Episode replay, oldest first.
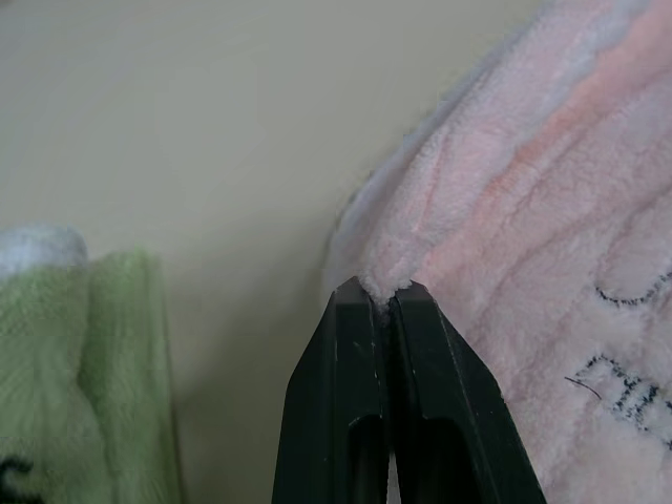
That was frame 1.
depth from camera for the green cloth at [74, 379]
Along the camera's viewing axis, the green cloth at [74, 379] is 10.0 centimetres out.
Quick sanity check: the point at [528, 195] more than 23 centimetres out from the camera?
no
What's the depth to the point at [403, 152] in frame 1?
The point at [403, 152] in frame 1 sits 11.6 centimetres from the camera.
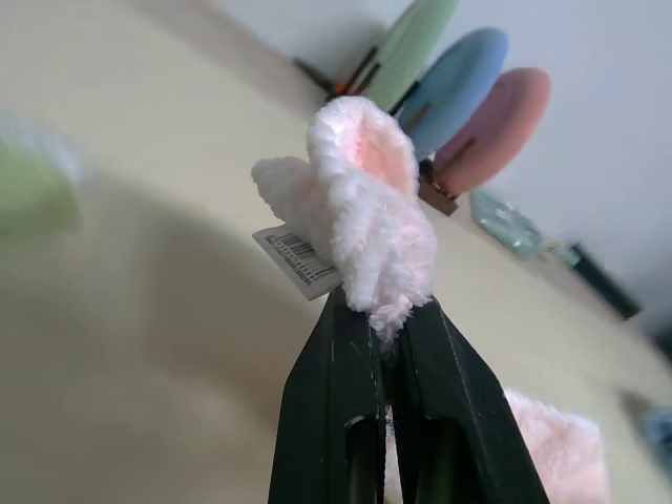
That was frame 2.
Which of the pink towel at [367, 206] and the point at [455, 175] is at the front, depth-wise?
In the comparison between the pink towel at [367, 206] and the point at [455, 175], the closer to the camera is the pink towel at [367, 206].
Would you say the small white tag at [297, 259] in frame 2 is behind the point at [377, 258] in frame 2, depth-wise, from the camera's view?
yes
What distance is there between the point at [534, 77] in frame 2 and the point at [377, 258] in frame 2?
The distance from the point at [534, 77] in frame 2 to the point at [377, 258] in frame 2 is 48.7 centimetres.
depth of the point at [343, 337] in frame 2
The depth at the point at [343, 337] in frame 2 is 6.8 centimetres.
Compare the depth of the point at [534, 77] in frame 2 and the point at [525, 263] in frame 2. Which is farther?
Of the point at [534, 77] in frame 2 and the point at [525, 263] in frame 2, the more remote from the camera is the point at [525, 263] in frame 2.
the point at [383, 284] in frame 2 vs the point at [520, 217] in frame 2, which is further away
Given the point at [383, 284] in frame 2 and the point at [520, 217] in frame 2, the farther one from the lens is the point at [520, 217] in frame 2.
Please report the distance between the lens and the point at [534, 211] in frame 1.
Relative to the camera, the point at [534, 211] in frame 1 sits at a depth of 10.3 centimetres.
